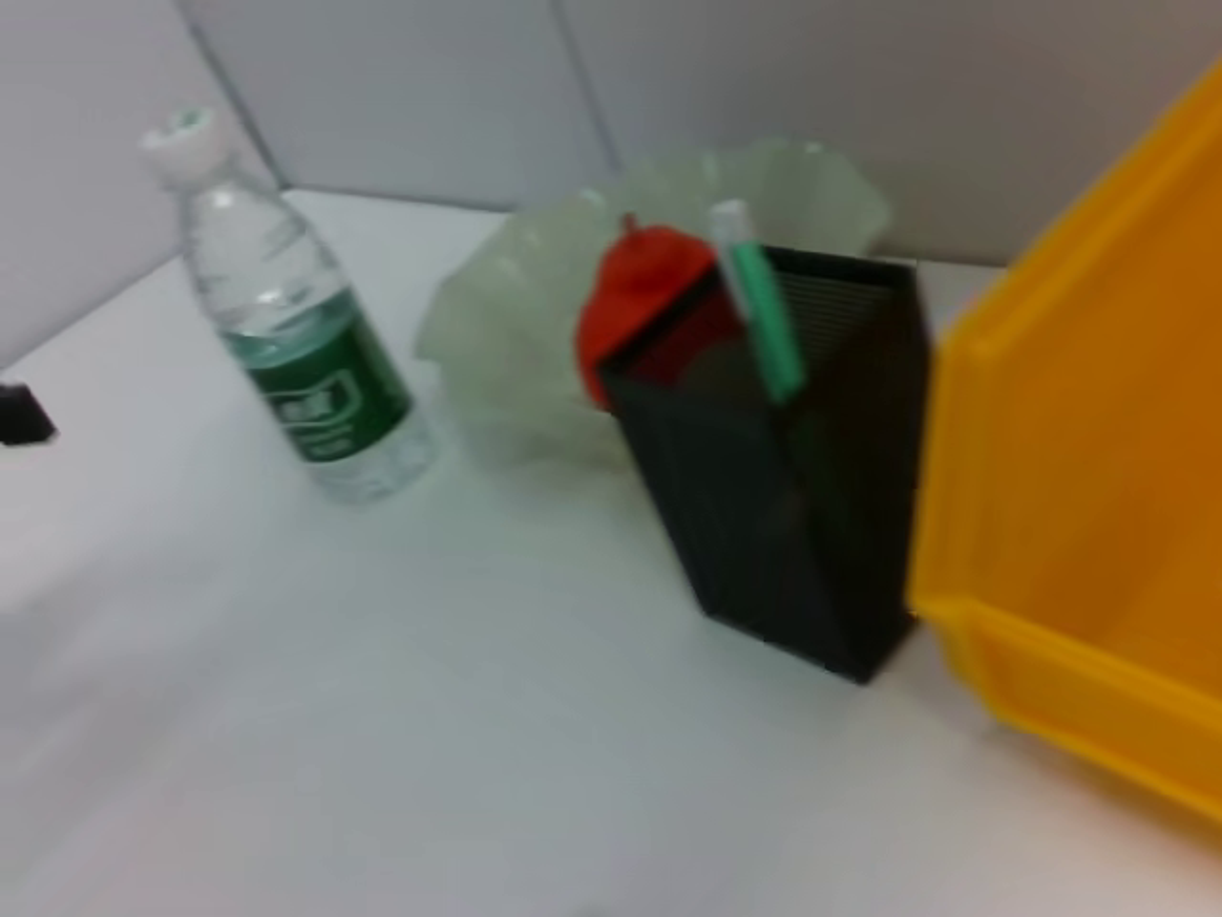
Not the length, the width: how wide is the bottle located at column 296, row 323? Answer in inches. 2 inches
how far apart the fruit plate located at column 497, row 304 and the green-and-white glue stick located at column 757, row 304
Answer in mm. 233 millimeters
